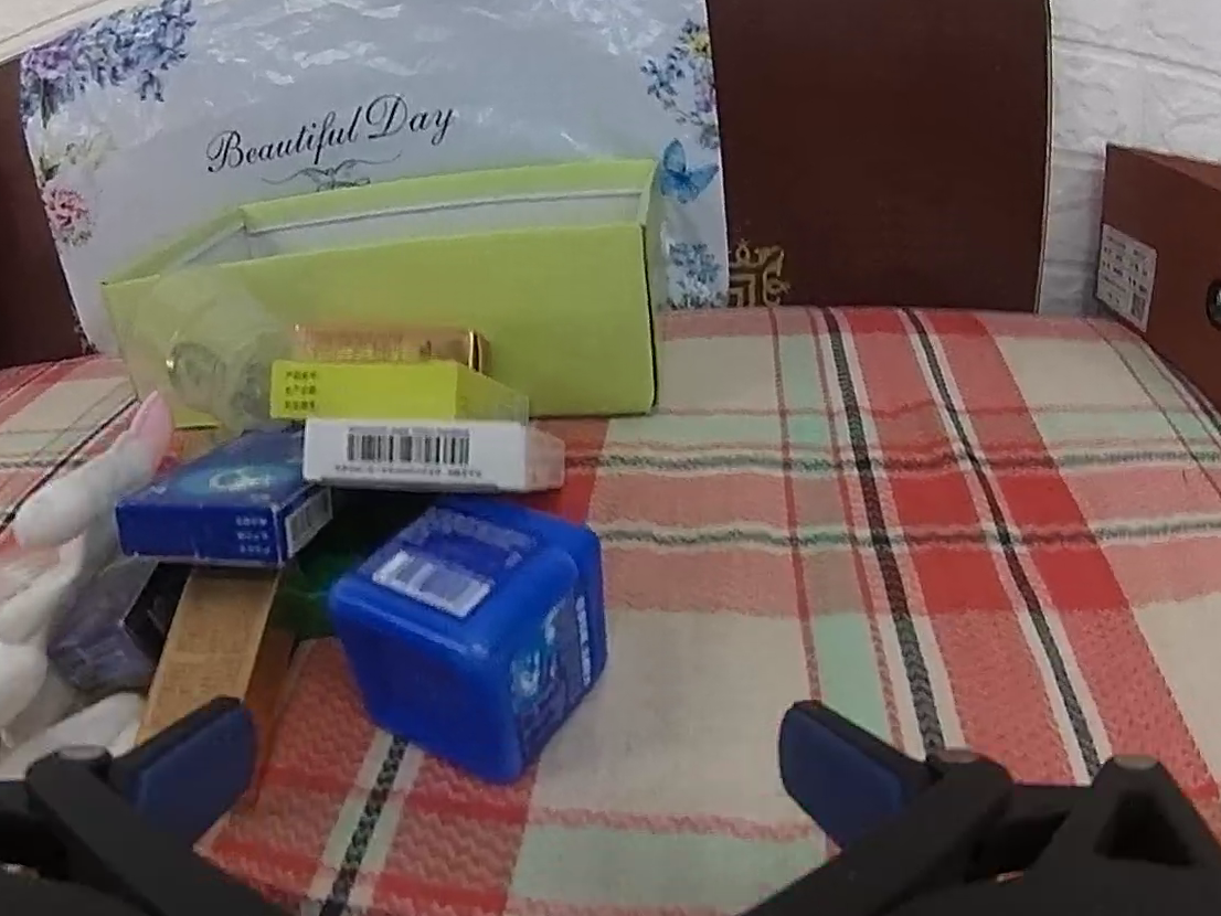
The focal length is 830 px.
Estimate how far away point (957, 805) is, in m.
0.07
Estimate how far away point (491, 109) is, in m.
0.44
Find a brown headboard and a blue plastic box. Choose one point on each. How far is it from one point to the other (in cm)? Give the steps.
Brown headboard: at (882, 62), depth: about 38.0 cm
Blue plastic box: at (470, 635), depth: about 18.9 cm
Difference across the image: about 35.4 cm
Depth difference = 38.0 - 18.9 = 19.1 cm
Straight-line distance = sqrt(difference across the image^2 + depth difference^2) = sqrt(35.4^2 + 19.1^2) = 40.2 cm
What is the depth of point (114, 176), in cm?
49.9
